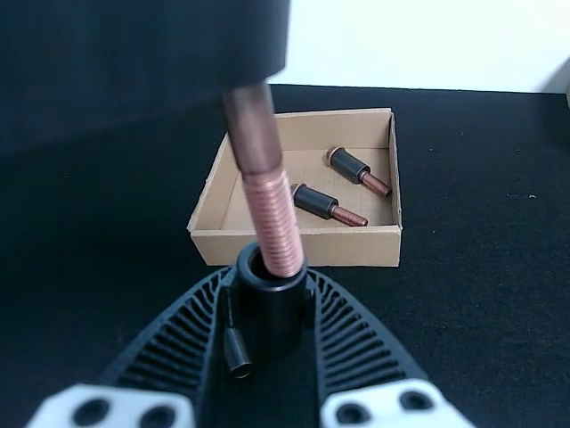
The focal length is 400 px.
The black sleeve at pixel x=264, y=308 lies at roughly 4.5 in from the camera.
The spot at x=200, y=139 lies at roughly 18.1 in from the camera.
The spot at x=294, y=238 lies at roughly 4.2 in from the camera.
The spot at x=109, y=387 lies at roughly 3.1 in from the camera.
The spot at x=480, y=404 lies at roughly 9.0 in from the camera.
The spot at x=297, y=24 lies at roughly 17.5 in from the camera.
